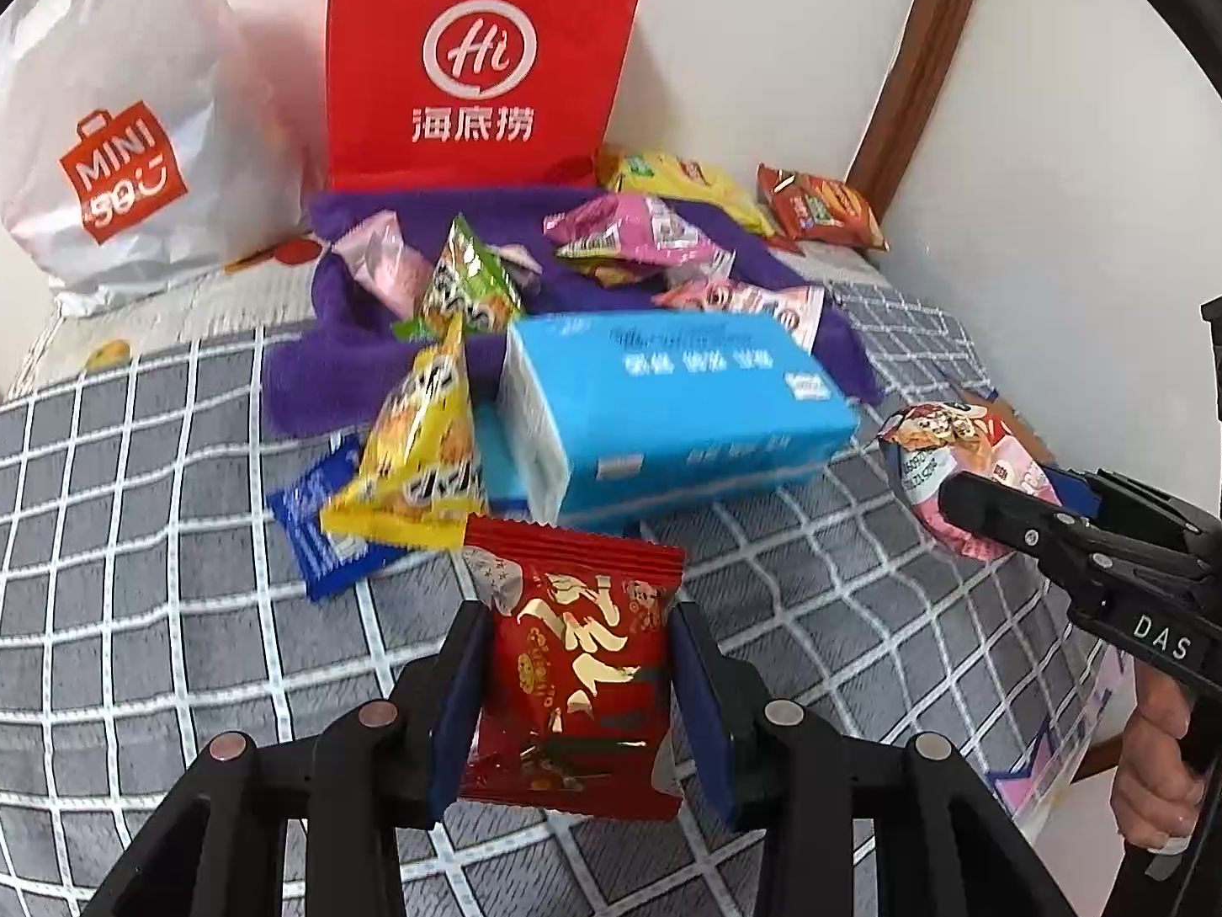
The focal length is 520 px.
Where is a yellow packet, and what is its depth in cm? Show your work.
Location: (417, 486)
Endpoints: (379, 415), (480, 473)
Span in pixels = sqrt((480 - 379)^2 + (473 - 415)^2) = 116 px
True span: about 4.4 cm
Depth = focal length * true span / span in pixels = 520 * 4.4 / 116 = 19.7 cm
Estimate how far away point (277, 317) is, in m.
0.284
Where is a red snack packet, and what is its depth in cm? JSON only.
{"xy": [576, 717], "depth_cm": 9.4}
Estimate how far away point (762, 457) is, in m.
0.223
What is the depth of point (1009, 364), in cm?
48.1
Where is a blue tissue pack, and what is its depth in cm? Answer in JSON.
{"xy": [645, 413], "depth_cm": 19.8}
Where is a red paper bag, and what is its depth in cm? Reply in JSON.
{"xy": [491, 94], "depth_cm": 31.2}
